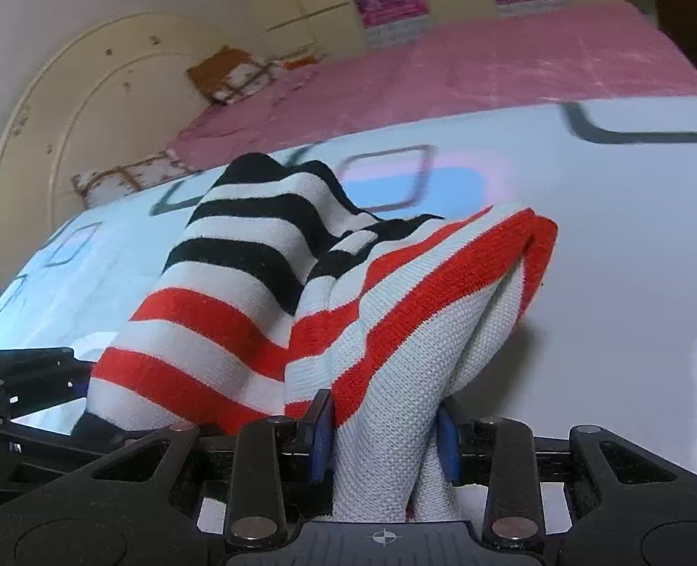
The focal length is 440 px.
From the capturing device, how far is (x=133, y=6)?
1.424m

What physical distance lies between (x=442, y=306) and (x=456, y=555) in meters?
0.081

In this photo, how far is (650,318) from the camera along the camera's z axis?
22.0 centimetres

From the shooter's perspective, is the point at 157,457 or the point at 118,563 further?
the point at 157,457

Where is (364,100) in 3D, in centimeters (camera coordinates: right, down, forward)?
(4.4, -59.9, 136.1)

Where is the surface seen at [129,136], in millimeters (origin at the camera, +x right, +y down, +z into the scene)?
(-819, -542, 1435)

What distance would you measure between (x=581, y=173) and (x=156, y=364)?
1.153 ft

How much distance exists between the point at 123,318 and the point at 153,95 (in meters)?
1.447

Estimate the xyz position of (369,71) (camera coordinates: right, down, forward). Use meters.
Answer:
(0.068, -0.827, 1.590)

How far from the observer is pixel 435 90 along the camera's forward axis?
1.146m

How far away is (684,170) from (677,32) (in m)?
2.800

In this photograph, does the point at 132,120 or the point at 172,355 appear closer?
the point at 172,355

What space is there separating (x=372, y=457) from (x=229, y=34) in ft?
7.875

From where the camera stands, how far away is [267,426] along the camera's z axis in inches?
3.60

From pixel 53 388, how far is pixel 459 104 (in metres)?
1.066

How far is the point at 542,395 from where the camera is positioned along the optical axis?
21.6cm

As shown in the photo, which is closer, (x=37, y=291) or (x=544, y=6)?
(x=37, y=291)

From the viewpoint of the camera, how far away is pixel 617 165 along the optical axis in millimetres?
329

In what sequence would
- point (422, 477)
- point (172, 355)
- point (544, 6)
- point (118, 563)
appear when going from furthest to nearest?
point (544, 6), point (172, 355), point (422, 477), point (118, 563)

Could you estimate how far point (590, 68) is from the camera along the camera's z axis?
967mm

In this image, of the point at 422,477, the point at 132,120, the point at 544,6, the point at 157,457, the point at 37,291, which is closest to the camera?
the point at 157,457

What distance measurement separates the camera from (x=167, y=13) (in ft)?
5.199

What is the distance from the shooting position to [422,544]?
0.053 meters
